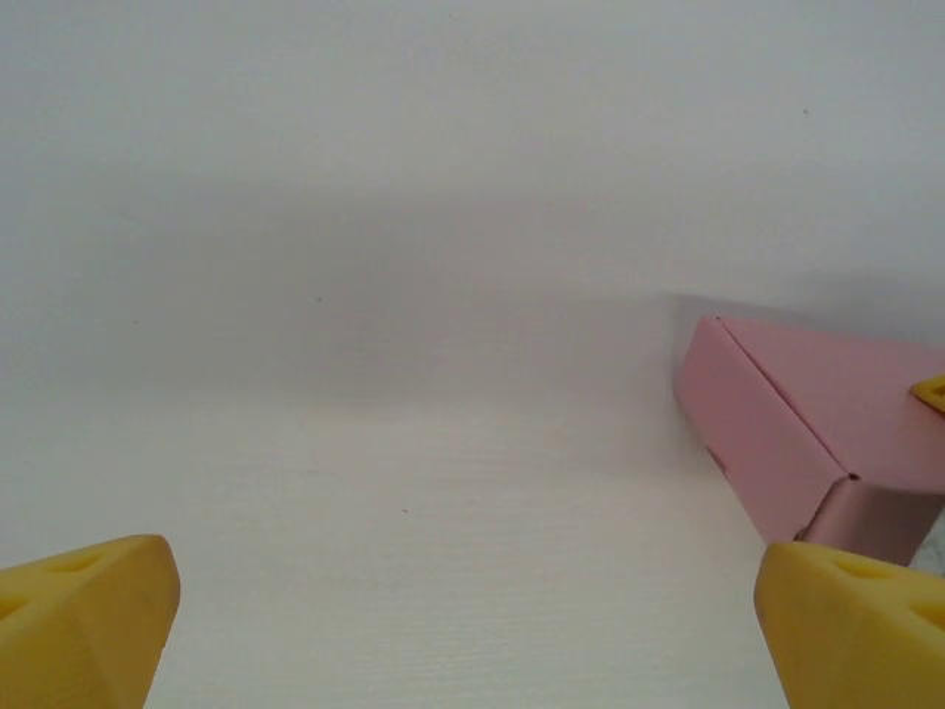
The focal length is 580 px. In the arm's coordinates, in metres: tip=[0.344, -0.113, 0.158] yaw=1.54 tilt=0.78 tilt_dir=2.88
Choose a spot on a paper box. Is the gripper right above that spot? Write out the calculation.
Paper box: pixel (803, 421)
Where the gripper would land: (400, 545)
Offset right in the image ~ 0.107 m
Offset up in the image ~ 0.035 m
Image right, in the arm's axes = (cos(yaw), sin(yaw)) = (cos(1.54), sin(1.54)) = (0.031, 1.000)
Image up, in the arm's axes = (-sin(yaw), cos(yaw)) = (-1.000, 0.031)
Move = offset right * image right + offset up * image up = 0.107 * (0.031, 1.000) + 0.035 * (-1.000, 0.031) = (-0.032, 0.108) m
Target = tip + move = (0.344, -0.113) + (-0.032, 0.108) = (0.312, -0.005) m
Distance to move = sqrt((-0.032)**2 + 0.108**2) = 0.113 m
Lined up (within 0.02 m)? 0.113 >= 0.02, so no
